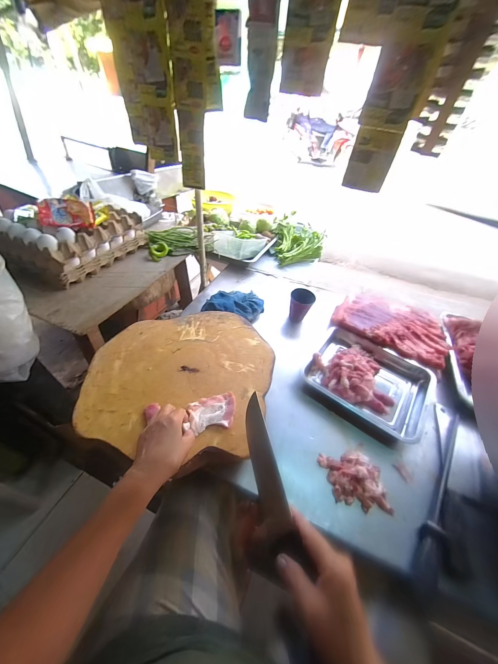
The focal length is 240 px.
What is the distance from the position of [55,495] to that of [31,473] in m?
0.151

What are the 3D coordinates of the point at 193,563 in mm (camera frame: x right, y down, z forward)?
(-96, 403, 413)

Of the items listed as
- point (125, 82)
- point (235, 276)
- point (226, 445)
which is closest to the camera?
point (226, 445)

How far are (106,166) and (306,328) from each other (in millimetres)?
1861

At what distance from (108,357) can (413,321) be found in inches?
34.68

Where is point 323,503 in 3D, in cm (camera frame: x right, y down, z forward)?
(14.8, 34.3, 47.7)

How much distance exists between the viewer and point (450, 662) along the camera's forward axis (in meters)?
0.555

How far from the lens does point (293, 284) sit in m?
0.992

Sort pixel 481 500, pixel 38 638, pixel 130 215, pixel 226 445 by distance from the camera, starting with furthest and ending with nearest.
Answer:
pixel 130 215, pixel 481 500, pixel 226 445, pixel 38 638

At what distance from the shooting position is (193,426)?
17.46 inches

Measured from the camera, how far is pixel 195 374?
1.767 feet

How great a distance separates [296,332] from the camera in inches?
33.41

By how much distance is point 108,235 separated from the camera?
2.190 ft

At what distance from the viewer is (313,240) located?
3.639ft

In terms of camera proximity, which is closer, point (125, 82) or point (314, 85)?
point (314, 85)

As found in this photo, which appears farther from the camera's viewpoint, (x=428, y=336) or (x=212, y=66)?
(x=428, y=336)

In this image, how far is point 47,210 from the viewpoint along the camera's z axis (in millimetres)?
606

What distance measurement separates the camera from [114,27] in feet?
1.723

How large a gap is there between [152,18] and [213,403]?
0.769 meters

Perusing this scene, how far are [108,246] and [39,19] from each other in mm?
1974

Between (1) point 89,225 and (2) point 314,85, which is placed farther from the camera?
(1) point 89,225

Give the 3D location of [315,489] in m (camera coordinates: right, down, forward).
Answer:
(0.137, 0.324, 0.493)

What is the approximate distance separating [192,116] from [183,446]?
2.267 feet
